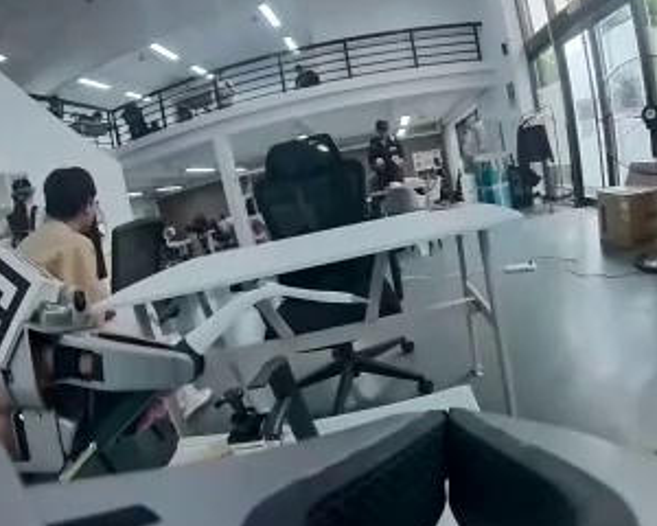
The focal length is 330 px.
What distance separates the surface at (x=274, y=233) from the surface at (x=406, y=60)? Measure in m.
Roughly 5.41 metres in a straight line.

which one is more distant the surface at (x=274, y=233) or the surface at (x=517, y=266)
The surface at (x=517, y=266) is farther.

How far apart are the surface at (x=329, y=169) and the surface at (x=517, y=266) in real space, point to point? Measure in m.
About 1.72 metres.

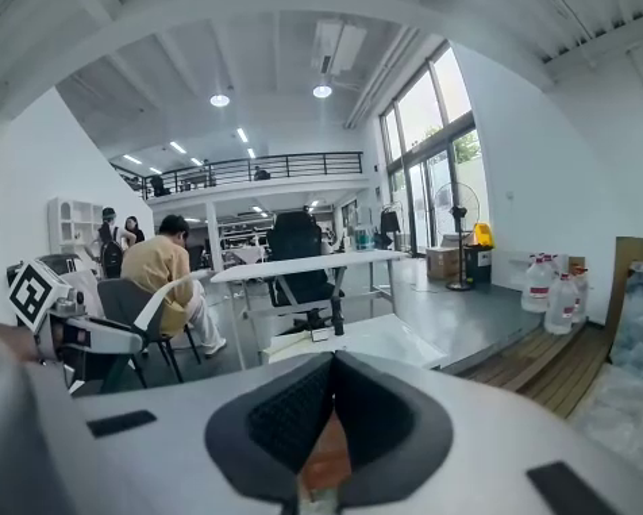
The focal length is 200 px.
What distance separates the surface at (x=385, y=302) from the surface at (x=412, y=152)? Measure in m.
Roughly 3.86 metres in a straight line.

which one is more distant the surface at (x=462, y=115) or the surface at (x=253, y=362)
The surface at (x=462, y=115) is farther.

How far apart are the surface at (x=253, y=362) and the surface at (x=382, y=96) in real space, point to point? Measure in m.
About 6.33 metres.

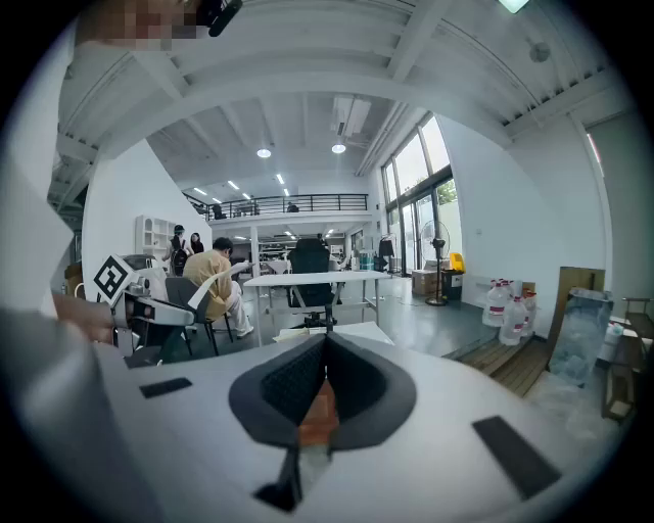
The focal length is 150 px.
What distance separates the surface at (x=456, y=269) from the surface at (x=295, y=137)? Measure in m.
Roughly 6.44 metres in a straight line.

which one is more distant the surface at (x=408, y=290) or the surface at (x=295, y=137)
The surface at (x=295, y=137) is farther.

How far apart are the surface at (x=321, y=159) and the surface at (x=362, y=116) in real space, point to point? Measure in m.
About 2.62 metres.

